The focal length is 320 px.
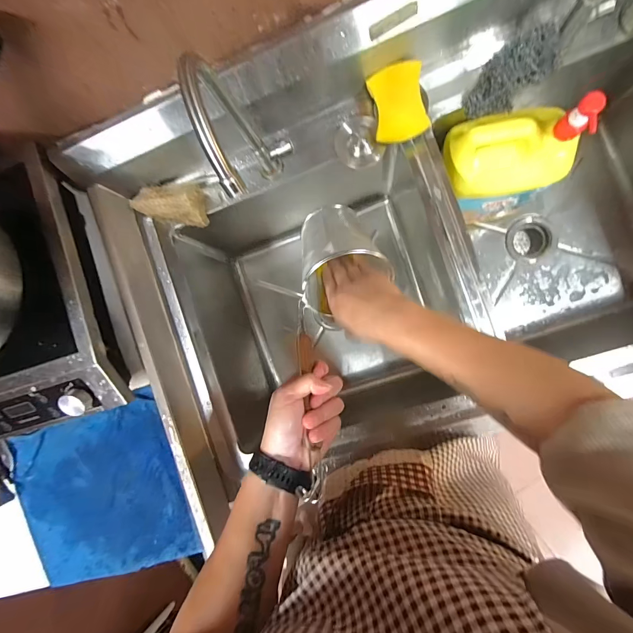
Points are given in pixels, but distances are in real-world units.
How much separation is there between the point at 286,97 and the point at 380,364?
0.589m

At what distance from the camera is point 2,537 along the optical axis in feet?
3.040

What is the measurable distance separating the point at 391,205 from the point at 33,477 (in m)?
0.953

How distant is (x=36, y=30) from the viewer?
0.382m

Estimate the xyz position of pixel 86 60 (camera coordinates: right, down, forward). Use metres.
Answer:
(-0.300, -0.334, 0.435)

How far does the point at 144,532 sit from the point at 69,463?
0.643 feet

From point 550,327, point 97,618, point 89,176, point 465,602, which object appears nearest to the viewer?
point 465,602

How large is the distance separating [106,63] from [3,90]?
0.453 ft

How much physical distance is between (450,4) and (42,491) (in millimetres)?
1059

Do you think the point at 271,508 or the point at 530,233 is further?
the point at 530,233

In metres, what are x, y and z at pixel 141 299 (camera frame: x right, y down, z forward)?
(-0.298, -0.029, 0.555)

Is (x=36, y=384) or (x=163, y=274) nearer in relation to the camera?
(x=36, y=384)

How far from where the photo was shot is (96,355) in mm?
491

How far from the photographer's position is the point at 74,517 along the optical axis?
0.615 m

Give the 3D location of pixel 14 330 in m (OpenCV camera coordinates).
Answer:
(-0.443, 0.022, 0.480)

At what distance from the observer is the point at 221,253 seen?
2.648ft

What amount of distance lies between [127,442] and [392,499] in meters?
0.487

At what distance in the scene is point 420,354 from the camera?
33.3cm

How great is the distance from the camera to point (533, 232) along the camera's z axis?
2.602 feet

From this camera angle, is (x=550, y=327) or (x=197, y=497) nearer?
(x=197, y=497)

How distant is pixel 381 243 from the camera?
32.64 inches

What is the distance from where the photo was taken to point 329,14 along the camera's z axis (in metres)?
0.432

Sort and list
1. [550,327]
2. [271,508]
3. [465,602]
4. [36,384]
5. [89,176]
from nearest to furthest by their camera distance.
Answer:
[465,602], [271,508], [36,384], [89,176], [550,327]
